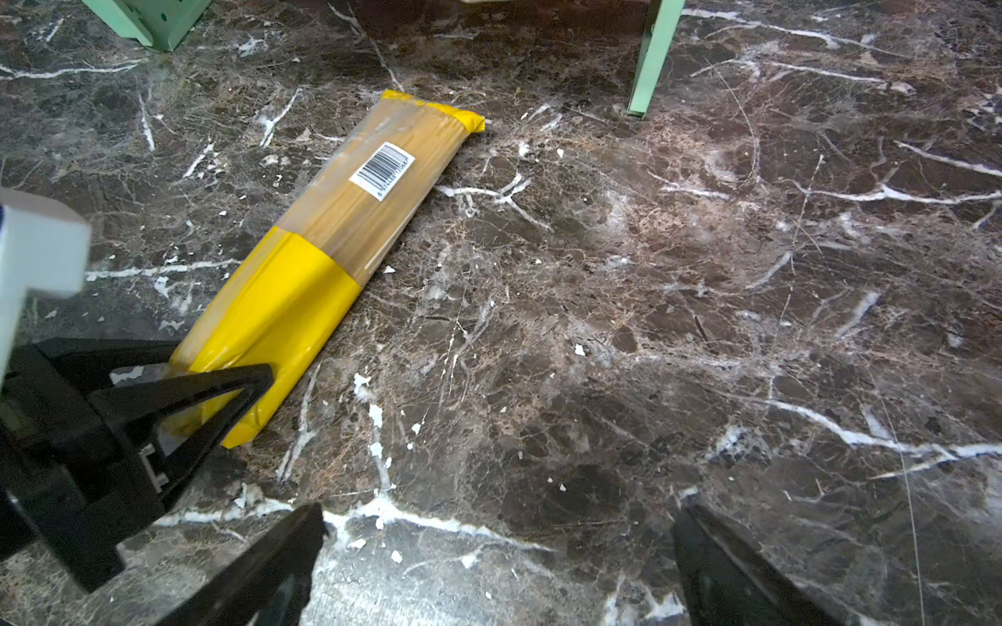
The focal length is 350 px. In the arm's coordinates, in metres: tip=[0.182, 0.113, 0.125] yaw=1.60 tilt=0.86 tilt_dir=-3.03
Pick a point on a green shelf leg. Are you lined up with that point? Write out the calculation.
Green shelf leg: at (647, 65)
Where the gripper would land, going straight down: (513, 499)
Gap right in the picture ≈ 0.103 m
Gap up in the picture ≈ 0.259 m
Picture right, in the arm's axes = (cos(yaw), sin(yaw)) = (cos(1.60), sin(1.60)) = (-0.029, 1.000)
Picture up, in the arm's axes = (-sin(yaw), cos(yaw)) = (-1.000, -0.029)
Move = gap right × picture right + gap up × picture up = 0.103 × (-0.029, 1.000) + 0.259 × (-1.000, -0.029) = (-0.262, 0.095) m
Target = tip + move = (0.182, 0.113) + (-0.262, 0.095) = (-0.080, 0.208) m
Length of the move = √((-0.262)² + 0.095²) = 0.279 m
Lined up (within 0.02 m)? 0.279 ≥ 0.02, so no
